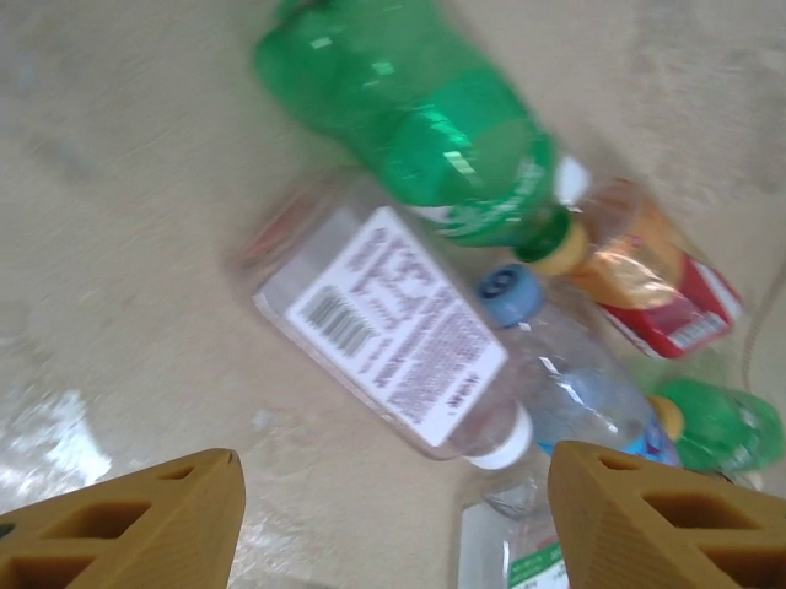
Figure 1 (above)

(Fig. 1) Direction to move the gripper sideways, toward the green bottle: right.
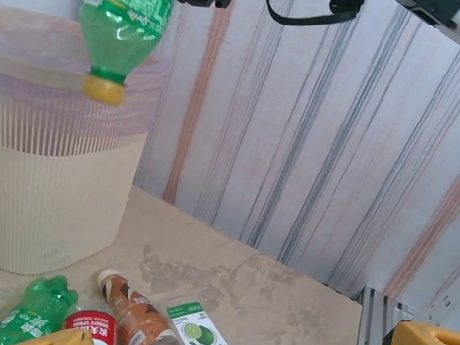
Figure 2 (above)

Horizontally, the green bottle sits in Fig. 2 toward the left.
